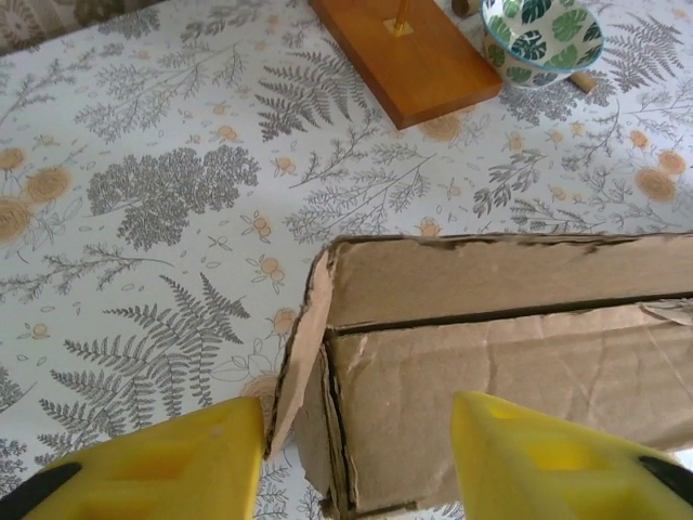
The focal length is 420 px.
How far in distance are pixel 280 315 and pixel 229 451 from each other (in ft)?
0.759

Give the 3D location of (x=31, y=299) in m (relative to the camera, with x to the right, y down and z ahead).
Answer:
(-0.217, 0.026, 0.284)

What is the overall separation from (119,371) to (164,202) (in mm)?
130

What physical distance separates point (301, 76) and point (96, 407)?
1.058ft

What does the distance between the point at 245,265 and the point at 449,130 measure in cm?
22.9

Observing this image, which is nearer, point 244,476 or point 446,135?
point 244,476

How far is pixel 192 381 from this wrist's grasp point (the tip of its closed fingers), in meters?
0.216

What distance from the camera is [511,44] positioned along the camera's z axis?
44.5 centimetres

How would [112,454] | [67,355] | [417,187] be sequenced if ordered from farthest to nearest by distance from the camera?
[417,187]
[67,355]
[112,454]

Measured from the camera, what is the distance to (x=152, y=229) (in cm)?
31.7

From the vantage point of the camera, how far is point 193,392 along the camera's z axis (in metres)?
0.274

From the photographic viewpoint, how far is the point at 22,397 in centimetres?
26.0

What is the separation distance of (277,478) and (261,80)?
1.093ft

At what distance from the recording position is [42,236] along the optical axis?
304 mm

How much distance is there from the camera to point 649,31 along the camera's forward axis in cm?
50.5

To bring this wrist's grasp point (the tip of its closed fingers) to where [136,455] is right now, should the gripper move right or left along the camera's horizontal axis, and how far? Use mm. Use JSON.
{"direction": "left", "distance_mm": 38}

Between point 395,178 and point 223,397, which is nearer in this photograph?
point 223,397

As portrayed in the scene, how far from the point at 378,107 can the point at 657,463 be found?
0.379m

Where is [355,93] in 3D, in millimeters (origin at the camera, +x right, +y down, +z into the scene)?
(5, -159, 401)

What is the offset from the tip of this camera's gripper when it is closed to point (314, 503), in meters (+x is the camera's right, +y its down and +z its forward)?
(-0.024, 0.114, 0.162)

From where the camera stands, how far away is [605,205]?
385 mm

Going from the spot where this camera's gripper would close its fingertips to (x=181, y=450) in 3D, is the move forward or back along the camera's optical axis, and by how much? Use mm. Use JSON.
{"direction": "back", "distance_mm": 23}

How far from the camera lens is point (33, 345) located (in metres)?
0.273

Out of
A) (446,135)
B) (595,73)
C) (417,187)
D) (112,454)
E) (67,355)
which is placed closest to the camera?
(112,454)

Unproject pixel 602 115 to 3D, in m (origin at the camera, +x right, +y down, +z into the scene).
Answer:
(0.262, -0.151, 0.434)

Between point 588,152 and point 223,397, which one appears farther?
point 588,152

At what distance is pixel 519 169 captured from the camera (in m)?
0.389
